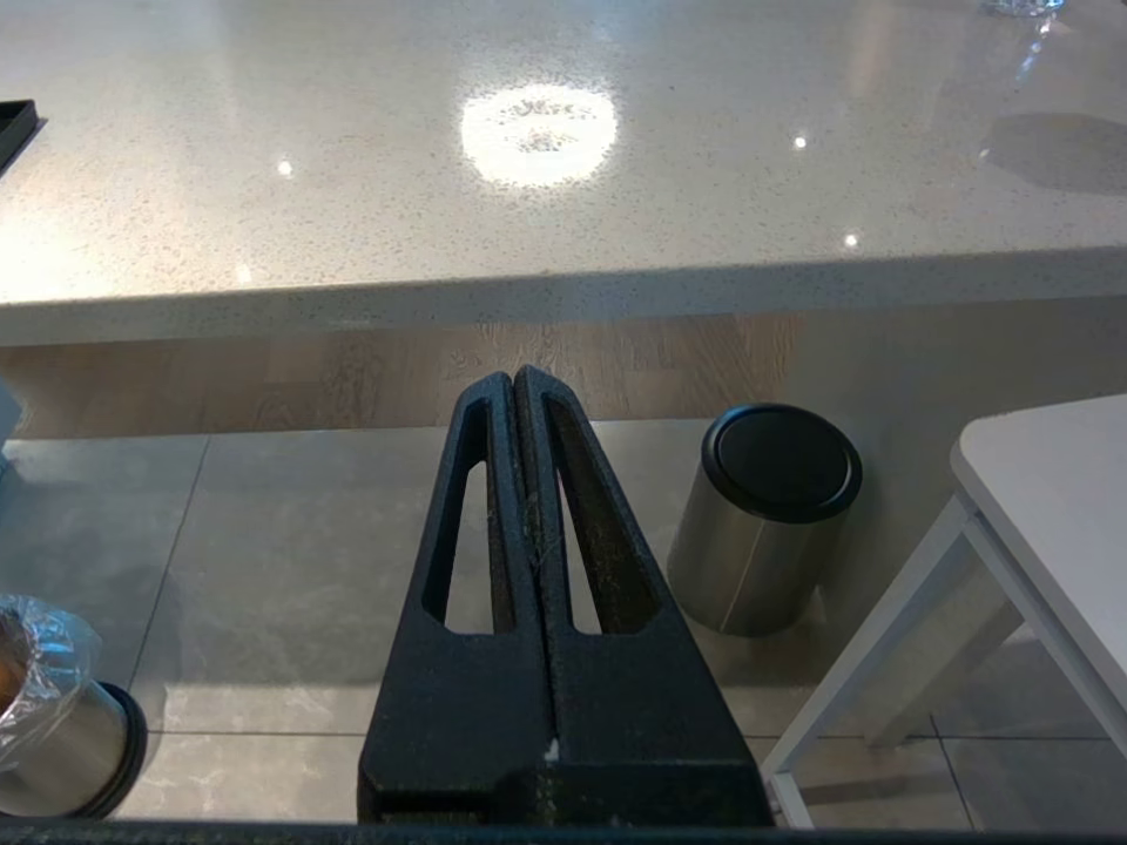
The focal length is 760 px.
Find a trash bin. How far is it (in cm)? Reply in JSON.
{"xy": [776, 482], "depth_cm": 96.7}
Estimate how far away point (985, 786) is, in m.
0.987
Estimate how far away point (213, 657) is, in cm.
118.7
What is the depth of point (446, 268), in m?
0.467
